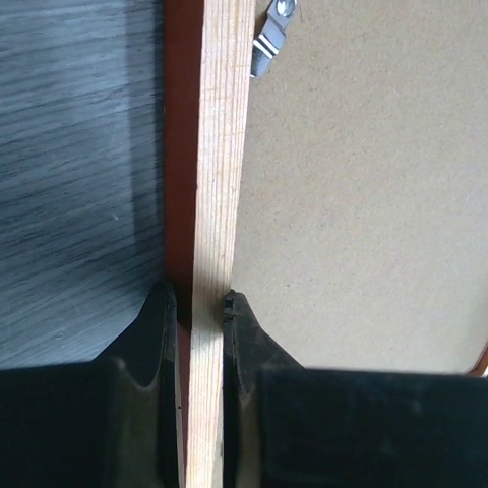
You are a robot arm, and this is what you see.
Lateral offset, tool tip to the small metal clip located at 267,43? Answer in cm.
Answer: right: 1.8 cm
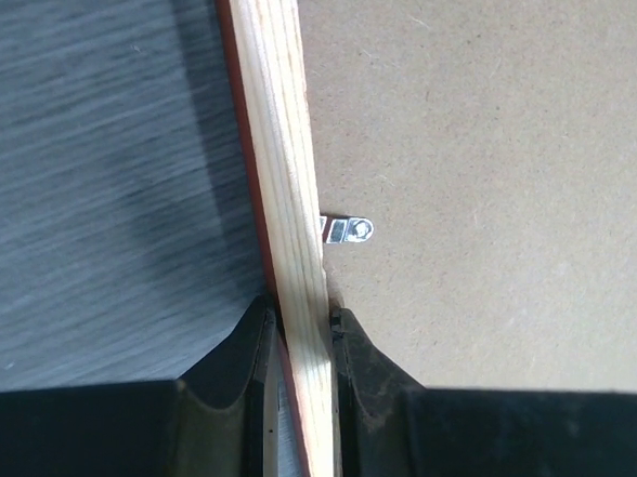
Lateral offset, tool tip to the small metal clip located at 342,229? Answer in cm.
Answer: right: 1.1 cm
